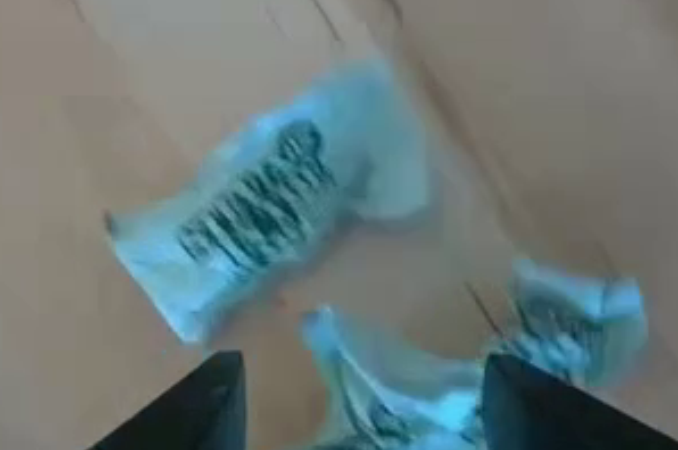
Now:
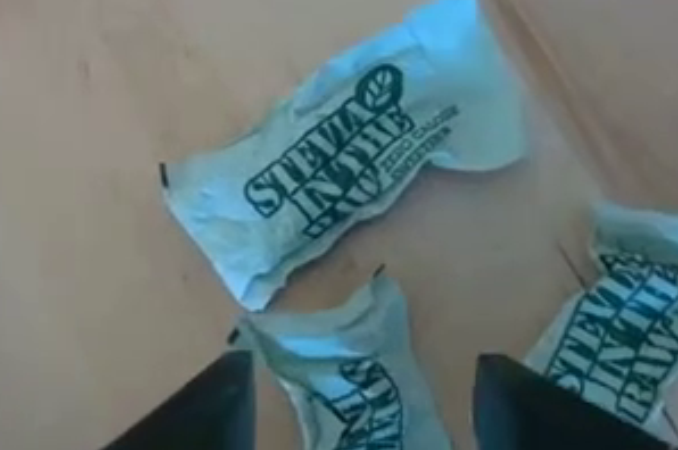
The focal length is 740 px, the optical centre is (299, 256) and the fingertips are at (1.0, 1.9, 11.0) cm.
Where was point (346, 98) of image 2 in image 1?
[270, 156]
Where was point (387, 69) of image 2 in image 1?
[306, 129]
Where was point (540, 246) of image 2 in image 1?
[450, 287]
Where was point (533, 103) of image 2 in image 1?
[439, 154]
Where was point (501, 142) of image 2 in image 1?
[410, 193]
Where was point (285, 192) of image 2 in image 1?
[213, 237]
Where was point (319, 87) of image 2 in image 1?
[244, 146]
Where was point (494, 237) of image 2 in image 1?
[409, 279]
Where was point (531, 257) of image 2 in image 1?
[443, 298]
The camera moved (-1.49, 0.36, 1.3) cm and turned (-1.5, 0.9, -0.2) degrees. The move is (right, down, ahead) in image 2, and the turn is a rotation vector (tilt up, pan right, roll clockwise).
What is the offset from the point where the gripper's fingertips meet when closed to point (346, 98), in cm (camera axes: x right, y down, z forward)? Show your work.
Same point in image 1: (270, 156)
Lens distortion: small
With the camera's turn undone = (270, 156) rotated by (1.5, -0.9, 0.2) degrees = (259, 136)
Shift in x = 259 - 346 = -87 px
Pixels from centre = 259 - 299 = -40 px
Depth = (focal length * move right - pixels from centre * move ahead) / shift = (740 * (-1.49) - (-40) * 1.3) / (-87) = (-1102.6 - (-52)) / (-87) = -1050.6 / (-87) = 12.1 cm
Right of the camera = (x - centre x) * depth / focal length = (346 - 299) * 12.1 / 740 = 0.8 cm
Down from the camera = (y - centre y) * depth / focal length = (98 - 256) * 12.1 / 740 = -2.6 cm
Offset = (right, down, depth) - fingertips = (0.8, -2.6, 12.1) - (1.0, 1.9, 11.0) = (-0.2, -4.5, 1.1) cm
Between the fingers? no
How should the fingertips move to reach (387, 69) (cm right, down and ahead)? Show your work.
Same point in image 1: (306, 129)
Lens distortion: small
With the camera's turn undone = (306, 129) rotated by (1.5, -0.9, 0.2) degrees = (295, 109)
Shift in x = 295 - 387 = -92 px
Pixels from centre = 295 - 299 = -4 px
Depth = (focal length * move right - pixels from centre * move ahead) / shift = (740 * (-1.49) - (-4) * 1.3) / (-92) = (-1102.6 - (-5.2)) / (-92) = -1097.4 / (-92) = 11.9 cm
Right of the camera = (x - centre x) * depth / focal length = (387 - 299) * 11.9 / 740 = 1.4 cm
Down from the camera = (y - centre y) * depth / focal length = (69 - 256) * 11.9 / 740 = -3.0 cm
Offset = (right, down, depth) - fingertips = (1.4, -3.0, 11.9) - (1.0, 1.9, 11.0) = (0.4, -4.9, 0.9) cm
Between the fingers? no
